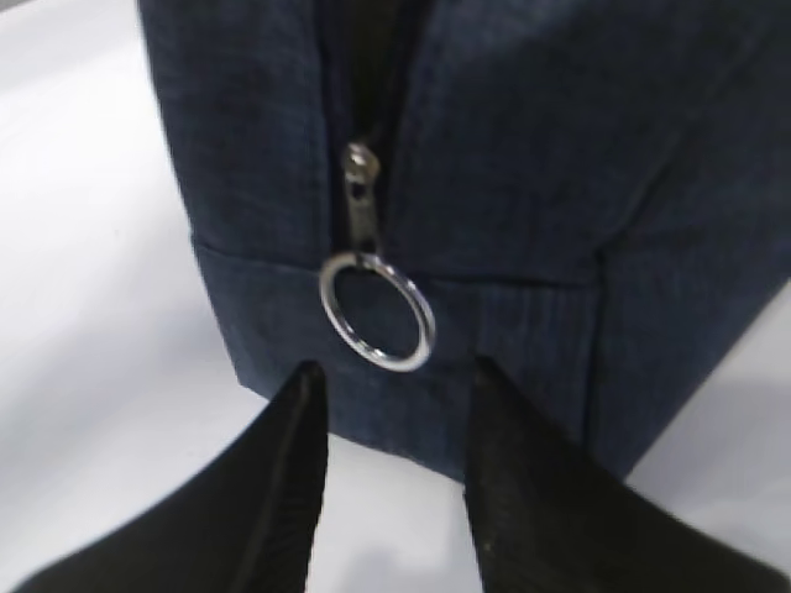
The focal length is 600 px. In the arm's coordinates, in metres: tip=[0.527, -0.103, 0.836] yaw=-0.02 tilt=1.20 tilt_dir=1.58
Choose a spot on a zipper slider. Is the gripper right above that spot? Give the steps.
Zipper slider: at (360, 198)
Where the gripper would land: (412, 542)
Offset right in the image: about -0.004 m
Offset up in the image: about 0.028 m
Image right, in the arm's axes = (cos(yaw), sin(yaw)) = (cos(-0.02), sin(-0.02)) = (1.000, -0.020)
Image up, in the arm's axes = (-sin(yaw), cos(yaw)) = (0.020, 1.000)
Move = offset right * image right + offset up * image up = -0.004 * (1.000, -0.020) + 0.028 * (0.020, 1.000) = (-0.003, 0.028) m
Goal = tip + move = (0.527, -0.103) + (-0.003, 0.028) = (0.524, -0.075) m
Length of the move = sqrt((-0.003)^2 + 0.028^2) = 0.028 m
Lined up (within 0.02 m)? 0.028 >= 0.02, so no
